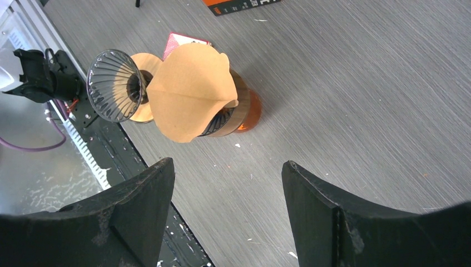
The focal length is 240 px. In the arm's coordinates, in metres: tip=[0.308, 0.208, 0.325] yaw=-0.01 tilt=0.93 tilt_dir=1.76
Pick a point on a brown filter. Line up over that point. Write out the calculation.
Brown filter: pixel (191, 86)
Going straight down, the gripper lands at: (273, 150)
Offset right in the picture ~ -0.064 m
Offset up in the picture ~ 0.073 m
Picture right, in the arm's axes = (cos(yaw), sin(yaw)) = (cos(-0.01), sin(-0.01)) = (1.000, -0.010)
Picture up, in the arm's axes = (-sin(yaw), cos(yaw)) = (0.010, 1.000)
Move = offset right * picture right + offset up * picture up = -0.064 * (1.000, -0.010) + 0.073 * (0.010, 1.000) = (-0.063, 0.074) m
New position = tip + move = (0.308, 0.208) + (-0.063, 0.074) = (0.245, 0.282) m
Length of the move = sqrt((-0.063)**2 + 0.074**2) = 0.097 m
Lined up before moving (within 0.02 m)? 0.097 >= 0.02, so no
